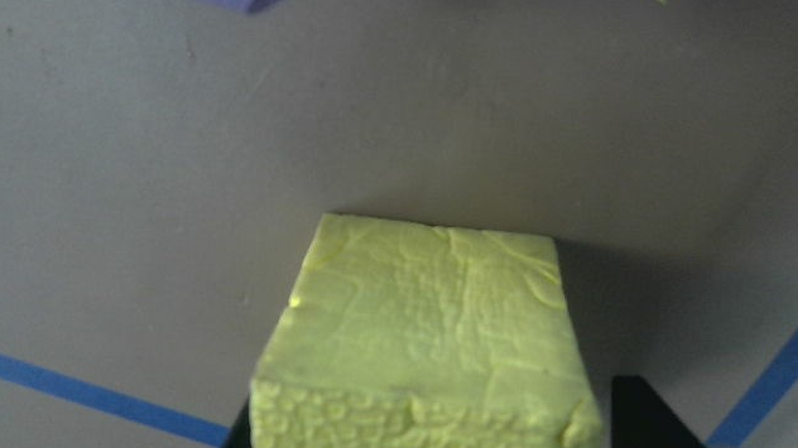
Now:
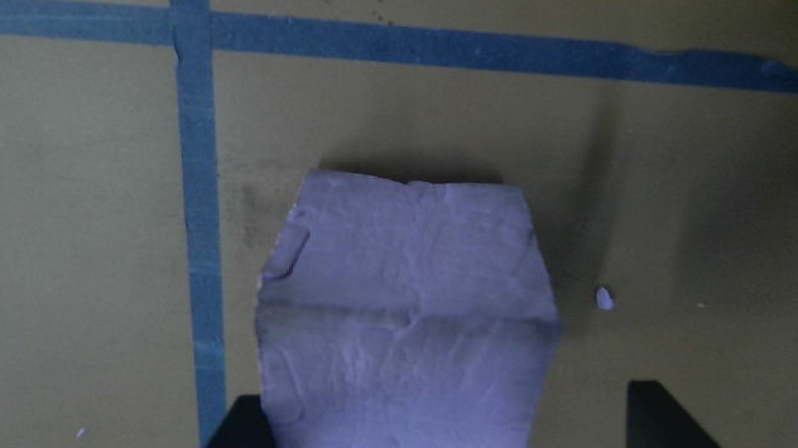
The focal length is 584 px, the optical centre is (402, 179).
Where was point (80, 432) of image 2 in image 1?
out of view
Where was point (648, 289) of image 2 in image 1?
out of view
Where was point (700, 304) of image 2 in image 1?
out of view
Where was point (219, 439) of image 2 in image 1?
on the gripper
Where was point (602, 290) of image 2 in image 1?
out of view
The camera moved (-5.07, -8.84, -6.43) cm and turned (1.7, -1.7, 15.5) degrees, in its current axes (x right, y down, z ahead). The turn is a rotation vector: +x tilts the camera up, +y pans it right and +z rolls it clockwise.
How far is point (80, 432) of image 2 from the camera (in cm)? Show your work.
Match in image 1: out of view, so can't triangulate
Depth ≈ 20.8 cm
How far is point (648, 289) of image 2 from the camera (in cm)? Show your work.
Match in image 1: out of view, so can't triangulate
Depth ≈ 18.5 cm
